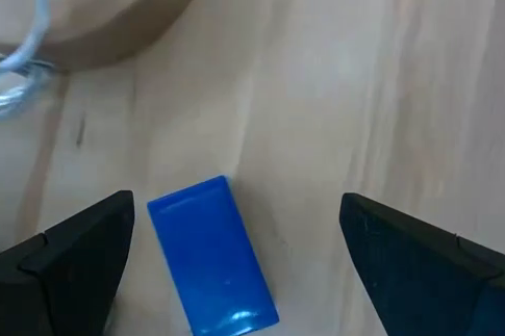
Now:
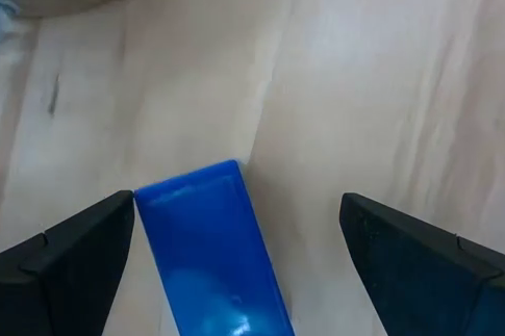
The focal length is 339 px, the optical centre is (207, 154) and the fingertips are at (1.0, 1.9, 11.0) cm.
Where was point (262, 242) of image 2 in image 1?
[249, 242]
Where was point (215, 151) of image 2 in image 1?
[208, 170]
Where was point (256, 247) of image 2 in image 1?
[244, 246]
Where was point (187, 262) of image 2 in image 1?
[191, 259]
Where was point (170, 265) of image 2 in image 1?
[177, 262]
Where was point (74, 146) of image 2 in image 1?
[98, 170]
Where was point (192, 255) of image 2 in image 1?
[194, 253]
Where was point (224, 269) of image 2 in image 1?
[219, 264]
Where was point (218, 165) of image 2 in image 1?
[210, 181]
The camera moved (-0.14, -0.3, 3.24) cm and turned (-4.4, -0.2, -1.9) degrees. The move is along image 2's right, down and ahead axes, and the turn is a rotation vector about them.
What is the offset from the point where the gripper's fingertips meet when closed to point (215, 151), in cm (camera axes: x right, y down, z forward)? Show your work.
In image 1: (208, 170)
Lens distortion: small
Without the rotation = (208, 170) rotated by (4.4, 0.2, 1.9) degrees = (209, 144)
Shift in y = 144 − 151 = -7 px, too small to triangulate
Depth ≈ 11.6 cm
Right of the camera = (x − centre x) × depth / focal length = (215 − 207) × 11.6 / 339 = 0.3 cm
Down from the camera = (y − centre y) × depth / focal length = (151 − 154) × 11.6 / 339 = -0.1 cm
Offset = (right, down, depth) − fingertips = (0.3, -0.1, 11.6) − (1.0, 1.9, 11.0) = (-0.7, -2.0, 0.6) cm
Between the fingers? maybe
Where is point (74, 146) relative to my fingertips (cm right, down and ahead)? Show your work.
In image 1: (98, 170)
Lens distortion: small
Without the rotation = (98, 170) rotated by (4.4, 0.2, 1.9) degrees = (99, 140)
Shift in x = 99 − 74 = 25 px
Pixels from centre = 99 − 207 = -108 px
Depth = (focal length × move right − pixels from centre × move ahead) / shift = (339 × (-0.14) − (-108) × 3.24) / 25 = (-47.46 − (-349.92)) / 25 = 302.46 / 25 = 12.1 cm
Right of the camera = (x − centre x) × depth / focal length = (74 − 207) × 12.1 / 339 = -4.7 cm
Down from the camera = (y − centre y) × depth / focal length = (146 − 154) × 12.1 / 339 = -0.3 cm
Offset = (right, down, depth) − fingertips = (-4.7, -0.3, 12.1) − (1.0, 1.9, 11.0) = (-5.7, -2.2, 1.1) cm
Between the fingers? no
